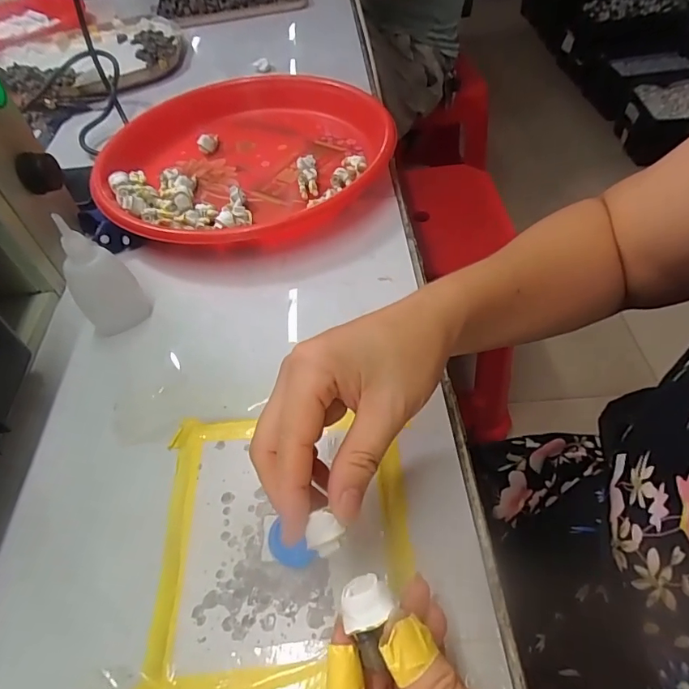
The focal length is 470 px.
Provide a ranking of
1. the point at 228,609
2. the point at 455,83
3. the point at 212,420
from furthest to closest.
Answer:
the point at 455,83
the point at 212,420
the point at 228,609

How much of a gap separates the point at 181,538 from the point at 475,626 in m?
0.160

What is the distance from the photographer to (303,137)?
20.58 inches

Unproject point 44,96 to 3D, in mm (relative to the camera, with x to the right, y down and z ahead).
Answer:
(-406, -336, 639)

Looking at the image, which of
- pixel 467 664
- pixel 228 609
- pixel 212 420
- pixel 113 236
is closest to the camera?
pixel 467 664

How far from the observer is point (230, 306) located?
379 mm

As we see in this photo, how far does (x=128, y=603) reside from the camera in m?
0.246

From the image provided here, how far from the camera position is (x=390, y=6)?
1.049 m

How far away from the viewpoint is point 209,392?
0.330m

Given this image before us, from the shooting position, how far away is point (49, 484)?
0.287 meters

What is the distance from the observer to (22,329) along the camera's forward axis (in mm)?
386

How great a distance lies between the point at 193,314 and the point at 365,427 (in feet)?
0.742

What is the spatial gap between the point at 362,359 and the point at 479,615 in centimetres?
14.1

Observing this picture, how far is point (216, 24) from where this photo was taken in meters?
0.829

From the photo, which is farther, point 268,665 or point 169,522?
point 169,522

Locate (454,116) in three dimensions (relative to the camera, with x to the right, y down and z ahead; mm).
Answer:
(287, -597, 1237)

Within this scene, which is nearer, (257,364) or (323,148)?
(257,364)

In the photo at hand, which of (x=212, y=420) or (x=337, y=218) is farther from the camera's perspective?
(x=337, y=218)

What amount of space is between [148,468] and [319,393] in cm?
15.5

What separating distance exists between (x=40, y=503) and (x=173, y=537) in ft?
0.293

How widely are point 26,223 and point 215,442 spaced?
0.243m

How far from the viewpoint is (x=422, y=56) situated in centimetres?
112.2

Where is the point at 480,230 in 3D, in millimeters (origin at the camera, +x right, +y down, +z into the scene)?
(247, -207, 860)
